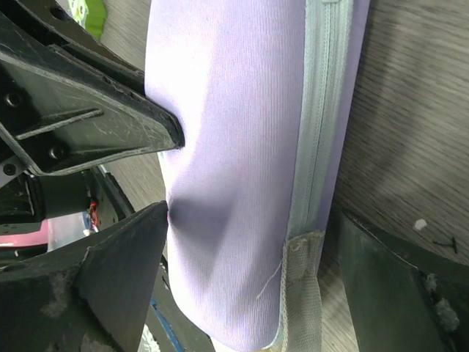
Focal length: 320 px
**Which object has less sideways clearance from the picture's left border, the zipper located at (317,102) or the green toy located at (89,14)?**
the green toy

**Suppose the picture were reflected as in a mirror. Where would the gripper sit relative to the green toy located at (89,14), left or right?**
left

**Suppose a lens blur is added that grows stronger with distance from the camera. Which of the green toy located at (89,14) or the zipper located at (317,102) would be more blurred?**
the green toy

